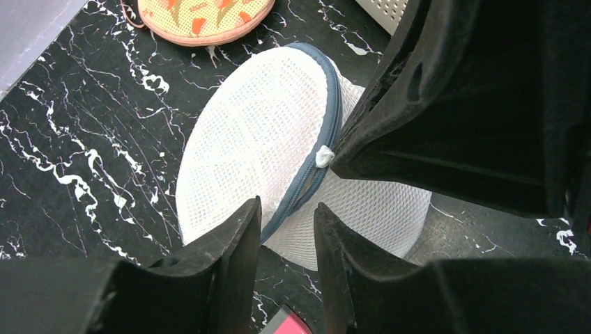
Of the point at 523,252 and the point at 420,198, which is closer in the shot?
the point at 420,198

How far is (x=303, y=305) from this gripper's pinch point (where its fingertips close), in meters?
0.22

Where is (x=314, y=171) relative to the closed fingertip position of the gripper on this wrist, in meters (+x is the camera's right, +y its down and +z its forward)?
(0.014, -0.018, -0.004)

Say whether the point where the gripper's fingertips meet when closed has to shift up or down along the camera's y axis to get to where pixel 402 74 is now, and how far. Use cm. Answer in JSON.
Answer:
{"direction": "up", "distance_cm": 4.3}

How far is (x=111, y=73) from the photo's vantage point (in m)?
0.41

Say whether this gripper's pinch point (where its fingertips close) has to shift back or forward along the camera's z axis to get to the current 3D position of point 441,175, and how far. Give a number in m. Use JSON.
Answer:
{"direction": "back", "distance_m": 0.047}

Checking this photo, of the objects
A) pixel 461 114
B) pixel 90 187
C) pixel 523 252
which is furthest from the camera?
pixel 90 187

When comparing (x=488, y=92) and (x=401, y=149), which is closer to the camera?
(x=488, y=92)

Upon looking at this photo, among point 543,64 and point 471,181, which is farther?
point 471,181

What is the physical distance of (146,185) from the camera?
37.6 centimetres

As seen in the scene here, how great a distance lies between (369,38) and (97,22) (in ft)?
1.25

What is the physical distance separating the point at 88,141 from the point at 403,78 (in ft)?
1.44

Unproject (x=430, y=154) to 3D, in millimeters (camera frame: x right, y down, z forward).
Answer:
(44, -5, 94)

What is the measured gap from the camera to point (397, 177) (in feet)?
0.38

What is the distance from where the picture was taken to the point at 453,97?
2.68 inches

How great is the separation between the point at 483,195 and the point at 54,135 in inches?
19.73

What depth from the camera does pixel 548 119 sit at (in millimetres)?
55

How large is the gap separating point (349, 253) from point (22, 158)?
510 mm

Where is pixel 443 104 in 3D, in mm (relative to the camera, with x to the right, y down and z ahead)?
(37, -16, 72)

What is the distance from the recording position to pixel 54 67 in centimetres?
42.7

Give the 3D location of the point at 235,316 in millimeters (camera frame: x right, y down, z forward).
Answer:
(-14, 37, 75)

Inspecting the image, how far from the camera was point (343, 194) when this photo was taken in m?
0.18

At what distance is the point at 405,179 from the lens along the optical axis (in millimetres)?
113

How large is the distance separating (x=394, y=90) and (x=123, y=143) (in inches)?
15.57

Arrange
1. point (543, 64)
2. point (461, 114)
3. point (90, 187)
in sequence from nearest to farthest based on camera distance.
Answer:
1. point (543, 64)
2. point (461, 114)
3. point (90, 187)

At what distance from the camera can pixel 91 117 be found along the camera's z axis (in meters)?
0.40

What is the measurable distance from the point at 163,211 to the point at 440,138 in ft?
1.14
